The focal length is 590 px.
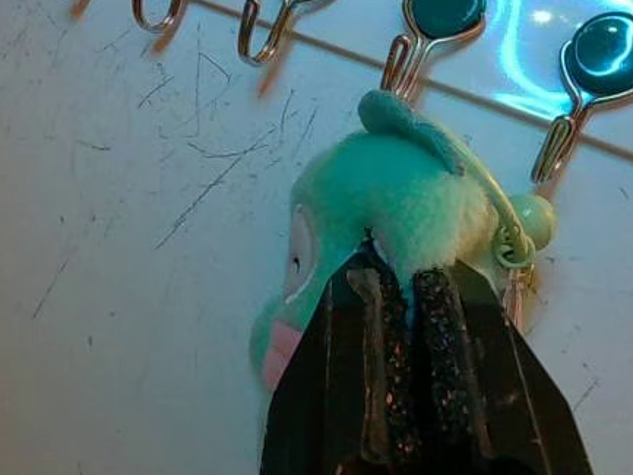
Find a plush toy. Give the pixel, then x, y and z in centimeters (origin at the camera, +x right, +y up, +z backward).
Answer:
(373, 203), at (1.0, 0.6, -10.3)

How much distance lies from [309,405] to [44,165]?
17.3 centimetres

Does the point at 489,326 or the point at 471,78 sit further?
the point at 471,78

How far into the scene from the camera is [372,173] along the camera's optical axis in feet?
0.351

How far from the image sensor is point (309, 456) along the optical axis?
6.7 cm

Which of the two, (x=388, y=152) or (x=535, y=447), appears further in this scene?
(x=388, y=152)

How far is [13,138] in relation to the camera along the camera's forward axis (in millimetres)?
218

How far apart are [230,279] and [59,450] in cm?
7.8

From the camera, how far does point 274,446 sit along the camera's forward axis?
71 millimetres

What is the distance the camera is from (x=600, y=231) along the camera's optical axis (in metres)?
0.135

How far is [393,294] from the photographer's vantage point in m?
0.087

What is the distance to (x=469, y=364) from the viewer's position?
74 mm

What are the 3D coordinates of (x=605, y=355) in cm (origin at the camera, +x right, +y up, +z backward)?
(6.5, -2.6, -13.2)

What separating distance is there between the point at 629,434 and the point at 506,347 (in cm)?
7.3

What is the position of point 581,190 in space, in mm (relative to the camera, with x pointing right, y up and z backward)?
(63, 11, -138)

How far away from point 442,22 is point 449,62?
1.1cm

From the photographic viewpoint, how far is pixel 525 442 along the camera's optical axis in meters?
0.066

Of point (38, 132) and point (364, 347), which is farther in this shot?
point (38, 132)
